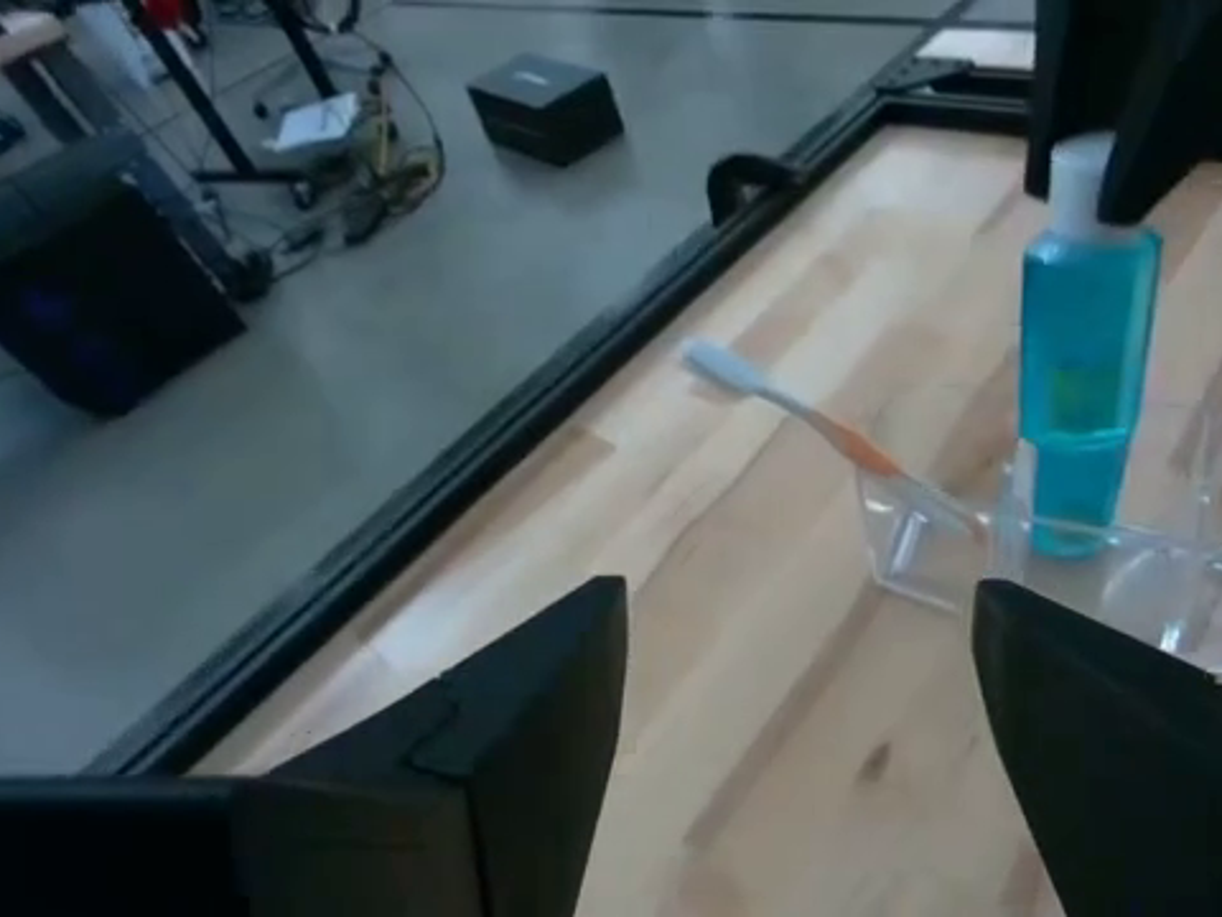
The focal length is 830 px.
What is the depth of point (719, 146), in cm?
267.5
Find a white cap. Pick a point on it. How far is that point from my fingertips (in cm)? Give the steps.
Where the fingertips would meet: at (801, 610), depth ≈ 11.0 cm
White cap: at (1083, 151), depth ≈ 20.4 cm
Forward = object depth - fingertip depth = 20.4 - 11.0 = 9.4 cm
Right of the fingertips ≈ 7.9 cm
Down from the fingertips ≈ -9.7 cm
Distance = √(forward² + right² + down²) = √(9.4² + 7.9² + (-9.7)²) = 15.6 cm
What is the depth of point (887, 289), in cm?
53.8
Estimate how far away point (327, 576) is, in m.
0.45
